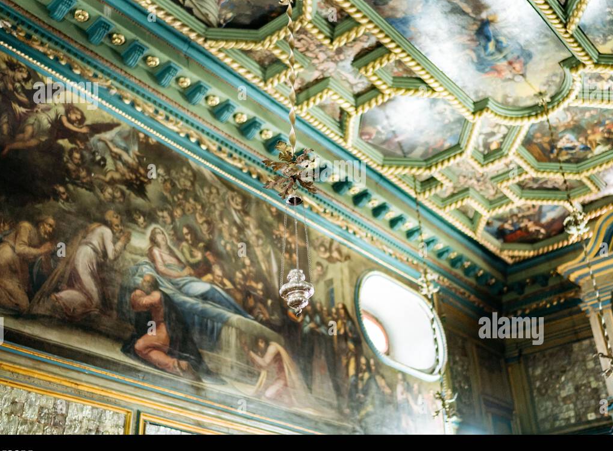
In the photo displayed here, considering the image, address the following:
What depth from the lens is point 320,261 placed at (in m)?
12.1

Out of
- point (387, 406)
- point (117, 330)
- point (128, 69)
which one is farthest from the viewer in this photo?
point (387, 406)

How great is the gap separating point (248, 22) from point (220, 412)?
5.08 metres

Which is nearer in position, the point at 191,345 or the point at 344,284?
the point at 191,345

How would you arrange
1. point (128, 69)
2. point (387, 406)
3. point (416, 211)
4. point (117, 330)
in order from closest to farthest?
1. point (117, 330)
2. point (128, 69)
3. point (387, 406)
4. point (416, 211)

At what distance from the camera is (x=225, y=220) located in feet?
34.9

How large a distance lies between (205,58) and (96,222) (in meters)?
3.07

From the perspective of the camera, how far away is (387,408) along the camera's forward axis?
39.0 ft

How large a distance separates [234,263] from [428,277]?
506 cm

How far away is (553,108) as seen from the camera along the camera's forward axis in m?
11.9

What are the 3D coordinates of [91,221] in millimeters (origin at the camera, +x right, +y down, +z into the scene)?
(-2449, -47, 8844)

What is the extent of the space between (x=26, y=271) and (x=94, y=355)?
1109mm

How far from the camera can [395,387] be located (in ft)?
40.3

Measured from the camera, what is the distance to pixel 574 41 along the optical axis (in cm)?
1059

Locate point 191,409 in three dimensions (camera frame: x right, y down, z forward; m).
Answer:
(-1.30, 2.08, 8.84)

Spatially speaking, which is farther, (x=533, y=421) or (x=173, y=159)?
(x=533, y=421)

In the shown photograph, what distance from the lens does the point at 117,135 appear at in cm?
972

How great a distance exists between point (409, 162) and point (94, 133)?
19.0 feet

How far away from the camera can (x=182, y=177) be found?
10291 millimetres

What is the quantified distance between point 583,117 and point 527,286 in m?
4.81

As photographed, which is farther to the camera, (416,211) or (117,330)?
(416,211)

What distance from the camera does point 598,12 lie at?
10391 millimetres

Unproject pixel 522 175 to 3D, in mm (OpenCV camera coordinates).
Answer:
(3870, -899, 13593)
